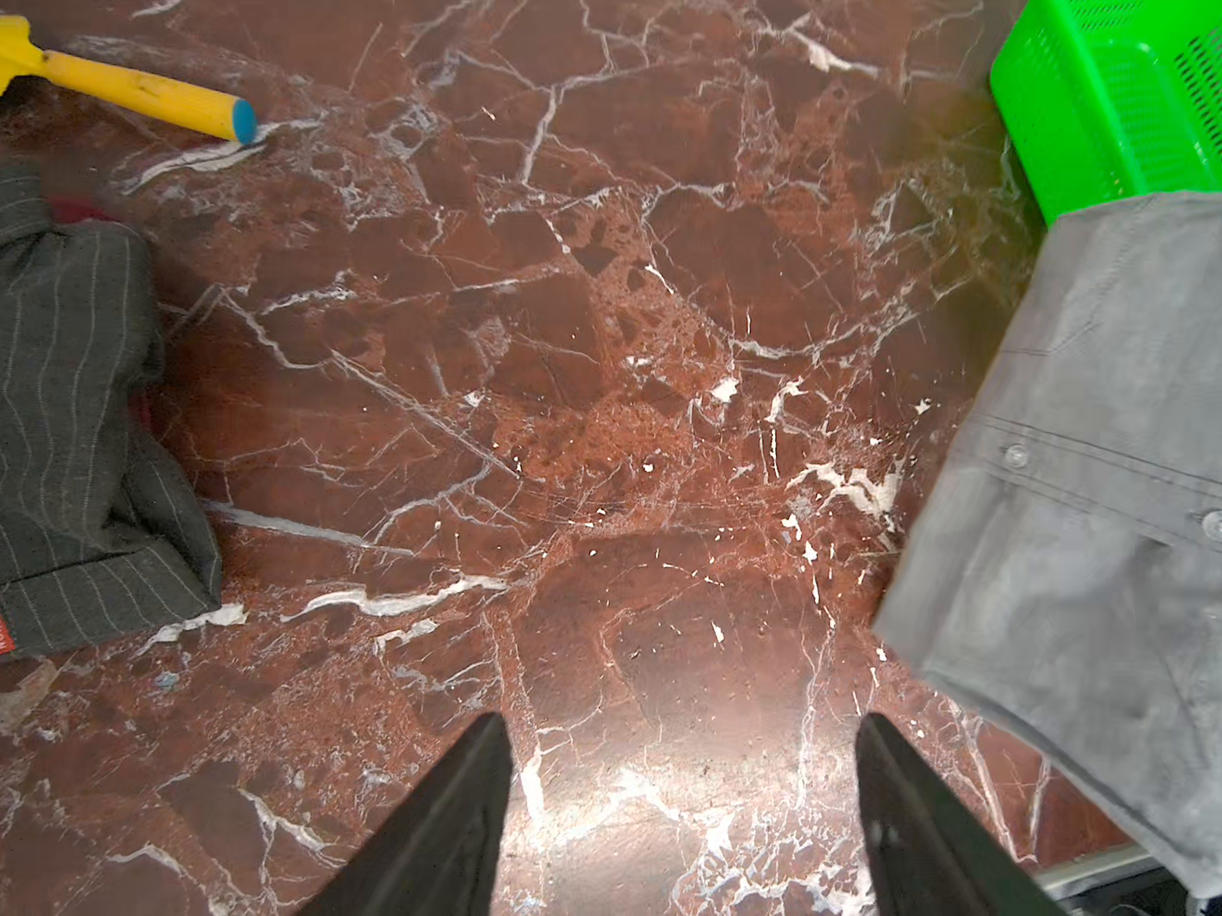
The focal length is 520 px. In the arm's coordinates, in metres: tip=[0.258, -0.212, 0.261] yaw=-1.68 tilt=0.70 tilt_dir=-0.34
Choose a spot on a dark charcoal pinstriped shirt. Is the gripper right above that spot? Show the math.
Dark charcoal pinstriped shirt: pixel (78, 542)
Going straight down, the gripper lands at: (603, 621)
Offset right in the image ≈ -0.265 m
Offset up in the image ≈ 0.043 m
Image right, in the arm's axes = (cos(yaw), sin(yaw)) = (cos(-1.68), sin(-1.68)) = (-0.109, -0.994)
Image up, in the arm's axes = (-sin(yaw), cos(yaw)) = (0.994, -0.109)
Move = offset right * image right + offset up * image up = -0.265 * (-0.109, -0.994) + 0.043 * (0.994, -0.109) = (0.072, 0.259) m
Goal = tip + move = (0.258, -0.212) + (0.072, 0.259) = (0.330, 0.047) m
Length of the move = sqrt(0.072^2 + 0.259^2) = 0.269 m
Lined up (within 0.02 m)? 0.269 >= 0.02, so no
